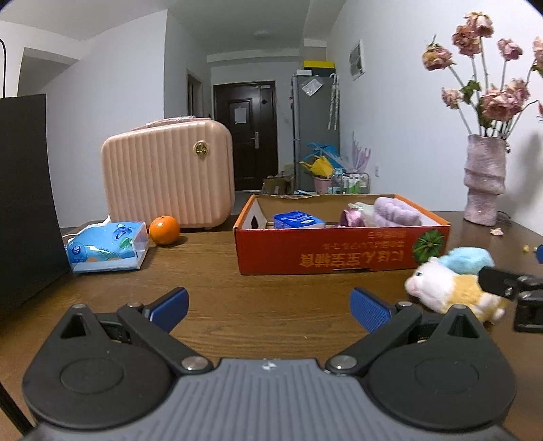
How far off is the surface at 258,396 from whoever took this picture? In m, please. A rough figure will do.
0.05 meters.

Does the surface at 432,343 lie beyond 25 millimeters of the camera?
Yes.

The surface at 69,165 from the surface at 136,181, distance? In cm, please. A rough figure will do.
322 centimeters.

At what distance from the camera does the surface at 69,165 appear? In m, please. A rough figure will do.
2.54 meters.

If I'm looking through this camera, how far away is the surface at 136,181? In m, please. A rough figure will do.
0.50 meters.

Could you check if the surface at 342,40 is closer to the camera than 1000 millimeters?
No.

